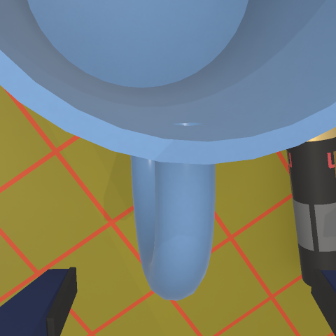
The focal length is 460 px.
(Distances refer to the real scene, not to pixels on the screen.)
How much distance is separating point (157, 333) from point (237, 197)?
5.6 cm

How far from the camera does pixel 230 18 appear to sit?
136 mm

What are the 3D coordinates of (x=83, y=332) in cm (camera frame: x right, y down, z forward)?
(-2.9, 5.6, 15.8)

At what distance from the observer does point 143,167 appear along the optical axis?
0.393ft

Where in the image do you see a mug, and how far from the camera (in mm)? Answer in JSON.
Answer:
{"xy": [191, 89], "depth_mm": 115}

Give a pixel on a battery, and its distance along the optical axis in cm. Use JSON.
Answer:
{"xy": [323, 203], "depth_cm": 14.1}

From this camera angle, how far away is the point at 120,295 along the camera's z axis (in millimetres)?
157

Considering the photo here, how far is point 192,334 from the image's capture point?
0.165 meters

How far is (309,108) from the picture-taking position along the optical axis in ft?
0.206

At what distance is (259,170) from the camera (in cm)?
15.4

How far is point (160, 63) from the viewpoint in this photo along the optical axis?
0.136 meters

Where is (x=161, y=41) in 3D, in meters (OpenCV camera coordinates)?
(-0.002, -0.037, 0.135)

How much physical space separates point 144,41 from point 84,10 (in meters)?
0.019

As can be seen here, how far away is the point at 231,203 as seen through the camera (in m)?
0.155
